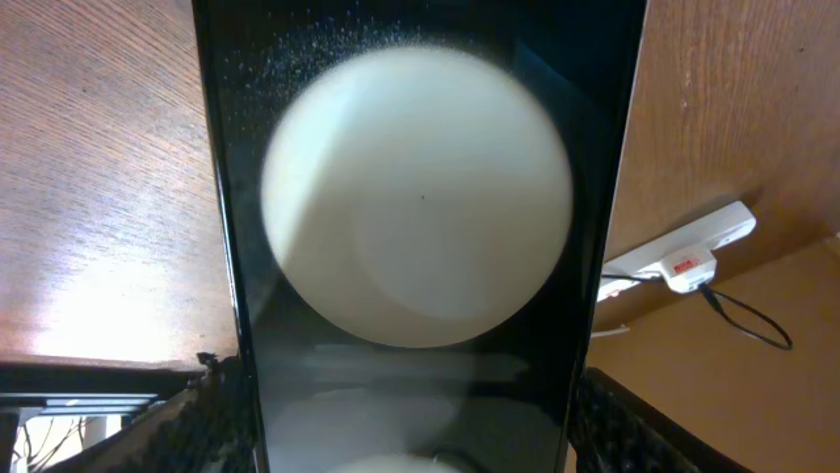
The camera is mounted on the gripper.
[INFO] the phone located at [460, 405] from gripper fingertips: 1 centimetre
